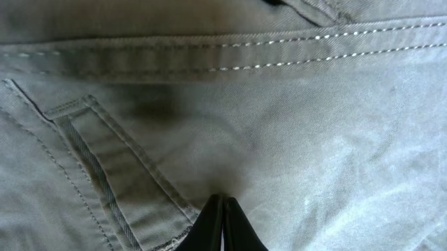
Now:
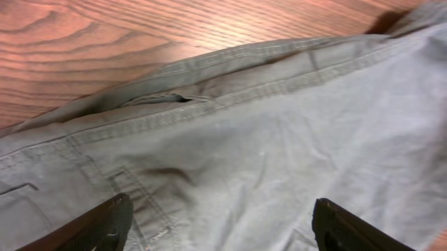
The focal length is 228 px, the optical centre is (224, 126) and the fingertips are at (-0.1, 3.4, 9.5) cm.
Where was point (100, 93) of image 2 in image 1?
out of view
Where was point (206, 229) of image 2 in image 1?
[264, 231]
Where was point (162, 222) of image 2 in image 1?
[180, 220]
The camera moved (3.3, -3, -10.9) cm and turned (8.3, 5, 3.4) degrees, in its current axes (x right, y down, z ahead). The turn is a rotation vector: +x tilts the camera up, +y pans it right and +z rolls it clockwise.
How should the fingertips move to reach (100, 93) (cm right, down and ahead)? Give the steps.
In image 1: out of view, so can't triangulate
Depth by eye ≈ 20.1 cm
Right of the camera = (x − centre x) × depth ÷ focal length = (100 − 224) × 20.1 ÷ 228 = -10.9 cm
Down from the camera = (y − centre y) × depth ÷ focal length = (93 − 126) × 20.1 ÷ 228 = -2.9 cm
From the fingertips = (right, down, depth) − fingertips = (-10.9, -2.9, 20.1) − (-0.1, 3.4, 9.5) = (-10.8, -6.3, 10.6) cm
Between the fingers? no
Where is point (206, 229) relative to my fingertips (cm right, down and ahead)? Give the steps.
In image 1: (264, 231)
Lens distortion: small
With the camera's turn undone = (264, 231) rotated by (-8.3, -5, -3.4) degrees = (254, 270)
Disparity in x = 254 − 206 = 48 px
Pixels from centre = 254 − 224 = 30 px
Depth = (focal length × move right − pixels from centre × move ahead) ÷ disparity = (228 × 3.3 − 30 × (-10.9)) ÷ 48 = (752.4 − (-327)) ÷ 48 = 1079.4 ÷ 48 = 22.5 cm
Right of the camera = (x − centre x) × depth ÷ focal length = (206 − 224) × 22.5 ÷ 228 = -1.8 cm
Down from the camera = (y − centre y) × depth ÷ focal length = (229 − 126) × 22.5 ÷ 228 = 10.2 cm
From the fingertips = (right, down, depth) − fingertips = (-1.8, 10.2, 22.5) − (-0.1, 3.4, 9.5) = (-1.7, 6.8, 13.0) cm
Between the fingers? no
